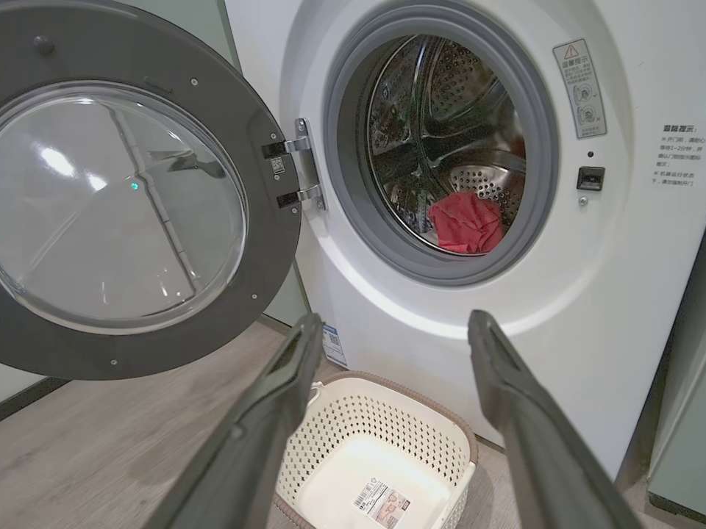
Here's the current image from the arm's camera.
[request] Between the cream basket at 334,434 and the washing machine at 621,293, what's the distance? Reply in plain English.
[reply] Going straight from the cream basket at 334,434 to the washing machine at 621,293 covers 52 cm.
[request] Figure out whether the cream basket at 334,434 or the washing machine at 621,293 is nearer the camera. Reply in plain English.
[reply] Looking at the washing machine at 621,293 and the cream basket at 334,434, the camera sits closer to the washing machine.
[request] Measure the straight-line distance from the point at 514,397 to the point at 637,173. Reply in plain English.
[reply] As the crow flies, the point at 514,397 to the point at 637,173 is 30 cm.
[request] Need the closer of the point at 560,272 and the point at 514,397 to the camera. Reply in plain English.
[reply] Looking at the point at 560,272 and the point at 514,397, the camera sits closer to the point at 514,397.
[request] Looking at this photo, what's the depth of the point at 637,173? Reply in plain English.
[reply] The estimated depth of the point at 637,173 from the camera is 27 cm.
[request] Report the depth value at the point at 24,331. Reply in plain English.
[reply] From where the picture was taken, the point at 24,331 is about 44 cm away.
